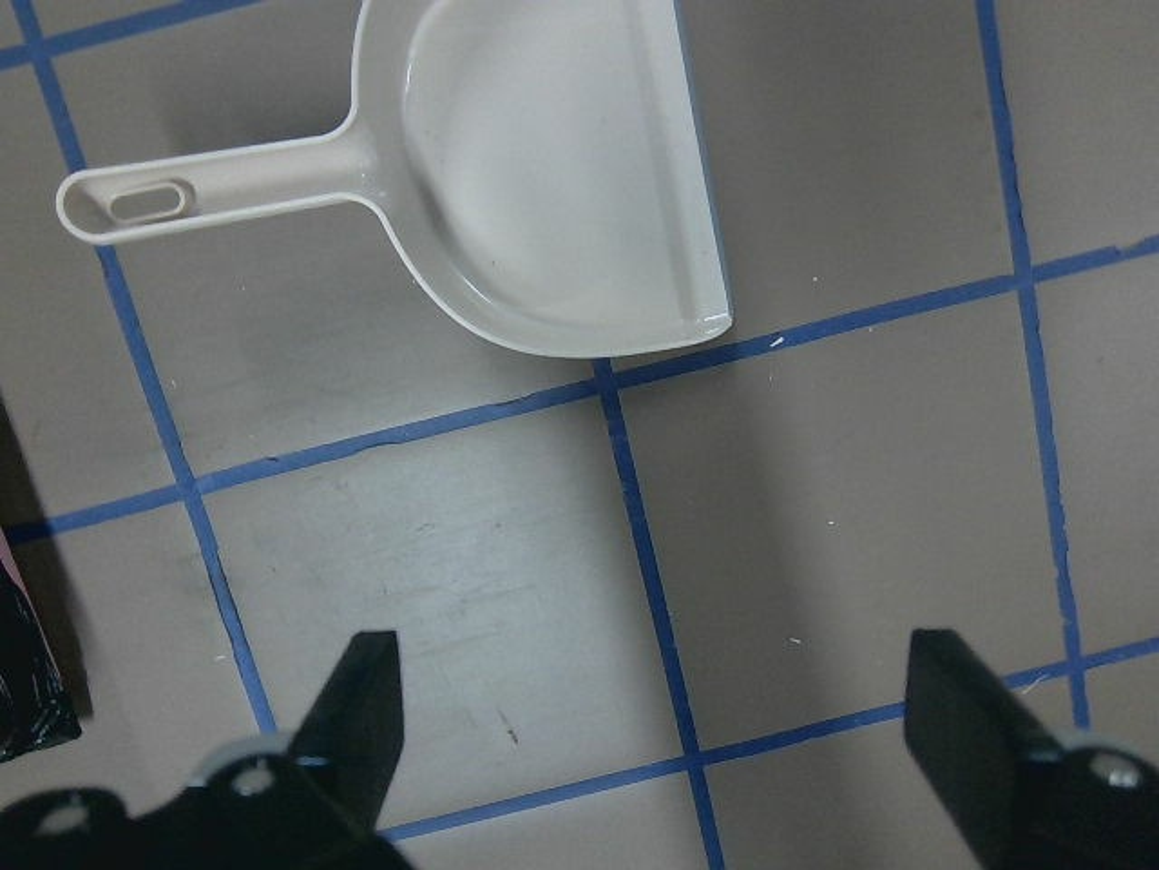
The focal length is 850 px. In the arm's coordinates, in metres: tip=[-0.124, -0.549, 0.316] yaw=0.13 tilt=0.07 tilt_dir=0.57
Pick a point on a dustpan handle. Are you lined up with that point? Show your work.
Dustpan handle: at (158, 198)
Where the gripper would land: (591, 404)
Error right in the picture: about -0.185 m
Error up in the picture: about 0.106 m
Picture right, in the arm's axes = (cos(yaw), sin(yaw)) = (cos(0.13), sin(0.13)) = (0.992, 0.130)
Picture up, in the arm's axes = (-sin(yaw), cos(yaw)) = (-0.130, 0.992)
Move = error right * picture right + error up * picture up = -0.185 * (0.992, 0.130) + 0.106 * (-0.130, 0.992) = (-0.197, 0.081) m
Goal = tip + move = (-0.124, -0.549) + (-0.197, 0.081) = (-0.321, -0.468) m
Length of the move = sqrt((-0.197)^2 + 0.081^2) = 0.213 m
Lined up (within 0.02 m)? 0.213 >= 0.02, so no
